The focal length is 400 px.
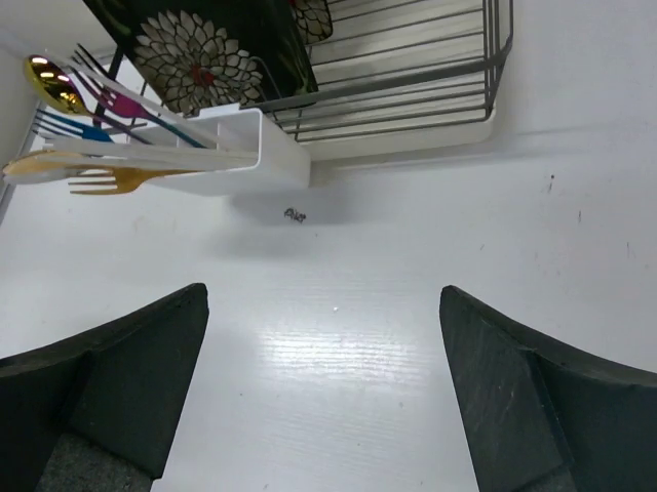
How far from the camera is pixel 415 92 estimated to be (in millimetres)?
427

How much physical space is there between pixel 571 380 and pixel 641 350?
0.317m

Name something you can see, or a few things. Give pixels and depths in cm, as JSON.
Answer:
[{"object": "gold spoon", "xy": [51, 82], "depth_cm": 34.0}, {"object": "blue fork", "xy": [77, 131], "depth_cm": 31.3}, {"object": "caddy", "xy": [241, 154], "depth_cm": 35.3}, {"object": "pink spoon", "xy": [123, 106], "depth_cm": 33.9}, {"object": "gold fork", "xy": [108, 181], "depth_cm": 33.8}]

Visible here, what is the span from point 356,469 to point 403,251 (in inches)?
8.02

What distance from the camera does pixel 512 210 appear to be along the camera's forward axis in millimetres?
377

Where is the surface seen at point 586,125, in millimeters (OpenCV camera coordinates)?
(237, -112, 379)

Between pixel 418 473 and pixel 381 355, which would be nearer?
pixel 418 473

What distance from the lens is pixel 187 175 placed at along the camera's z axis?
1.170 feet

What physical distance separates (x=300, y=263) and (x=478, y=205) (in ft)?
0.634

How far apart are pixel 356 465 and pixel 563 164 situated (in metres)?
0.334

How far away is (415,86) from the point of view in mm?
430

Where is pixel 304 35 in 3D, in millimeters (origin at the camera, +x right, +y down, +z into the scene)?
(-37, -235, 453)

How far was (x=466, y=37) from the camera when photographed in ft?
1.381

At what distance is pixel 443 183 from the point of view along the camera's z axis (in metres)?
0.410

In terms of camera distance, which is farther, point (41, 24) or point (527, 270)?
point (41, 24)

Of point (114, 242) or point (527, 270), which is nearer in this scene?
point (527, 270)

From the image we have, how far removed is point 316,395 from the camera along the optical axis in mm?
385

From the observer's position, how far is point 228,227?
1.608 feet
